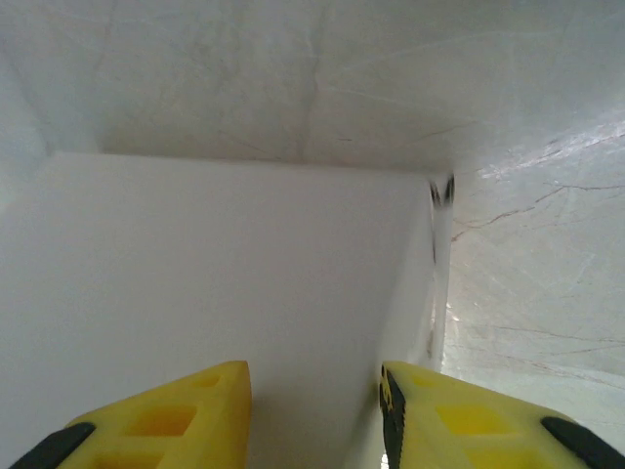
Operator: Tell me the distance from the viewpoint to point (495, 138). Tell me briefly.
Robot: 4.8 inches.
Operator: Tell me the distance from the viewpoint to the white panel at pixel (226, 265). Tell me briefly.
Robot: 4.9 inches.
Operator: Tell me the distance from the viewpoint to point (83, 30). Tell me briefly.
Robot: 6.5 inches.
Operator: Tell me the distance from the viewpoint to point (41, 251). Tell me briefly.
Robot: 5.6 inches.
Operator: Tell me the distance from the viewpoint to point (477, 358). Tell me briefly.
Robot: 8.2 inches.
